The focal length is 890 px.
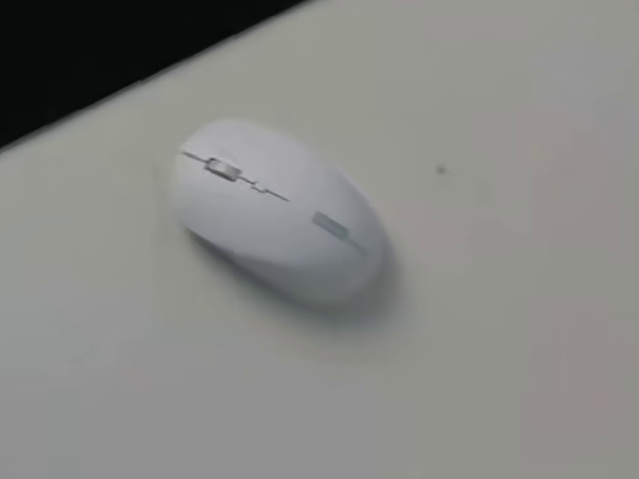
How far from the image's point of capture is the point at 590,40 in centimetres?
51.3

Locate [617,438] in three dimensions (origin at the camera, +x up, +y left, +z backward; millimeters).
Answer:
(-103, -153, -455)

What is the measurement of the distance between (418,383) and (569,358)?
0.084 m

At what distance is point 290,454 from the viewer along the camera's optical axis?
41.1cm

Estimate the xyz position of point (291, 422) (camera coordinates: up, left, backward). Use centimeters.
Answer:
(-8.6, 1.3, -41.5)

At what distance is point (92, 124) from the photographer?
1.393 feet

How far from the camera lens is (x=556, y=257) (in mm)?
471

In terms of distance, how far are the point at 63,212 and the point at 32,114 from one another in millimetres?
49

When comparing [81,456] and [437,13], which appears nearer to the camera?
[81,456]

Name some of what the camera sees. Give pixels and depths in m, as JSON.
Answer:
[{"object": "mouse", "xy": [277, 209], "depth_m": 0.403}]

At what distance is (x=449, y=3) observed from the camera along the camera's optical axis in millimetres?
494

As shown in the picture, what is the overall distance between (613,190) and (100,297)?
280mm

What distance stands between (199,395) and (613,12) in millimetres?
324

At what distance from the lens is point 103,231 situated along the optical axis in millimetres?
414

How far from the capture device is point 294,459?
0.411 m

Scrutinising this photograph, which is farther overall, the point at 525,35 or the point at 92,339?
the point at 525,35

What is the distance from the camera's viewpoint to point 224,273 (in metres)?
0.423
